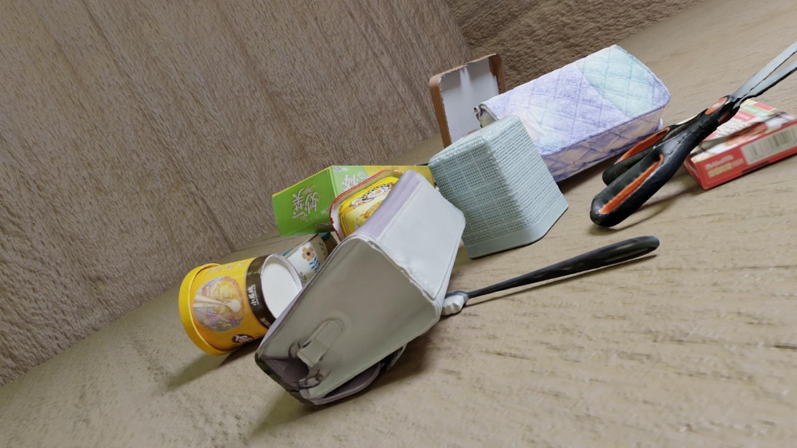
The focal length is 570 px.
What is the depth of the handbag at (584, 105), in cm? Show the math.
Opposite edges: (483, 126), (634, 56)
Real size across the line of sight ≈ 19.8 cm
Size in the image = √((634 - 483)² + (126 - 56)²) = 166 px
Depth = focal length × real size / size in the image = 570 × 19.8 / 166 = 68.0 cm
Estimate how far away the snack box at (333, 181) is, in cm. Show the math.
Opposite edges: (279, 233), (427, 165)
Real size across the line of sight ≈ 25.4 cm
Size in the image = √((427 - 279)² + (233 - 165)²) = 163 px
Depth = focal length × real size / size in the image = 570 × 25.4 / 163 = 88.8 cm
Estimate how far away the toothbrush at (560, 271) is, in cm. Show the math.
Opposite edges: (441, 306), (659, 239)
Real size across the line of sight ≈ 17.0 cm
Size in the image = √((659 - 441)² + (306 - 239)²) = 228 px
Depth = focal length × real size / size in the image = 570 × 17.0 / 228 = 42.5 cm
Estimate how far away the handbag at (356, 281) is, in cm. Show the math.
Opposite edges: (454, 206), (286, 391)
Real size across the line of sight ≈ 21.4 cm
Size in the image = √((454 - 286)² + (391 - 206)²) = 250 px
Depth = focal length × real size / size in the image = 570 × 21.4 / 250 = 48.8 cm
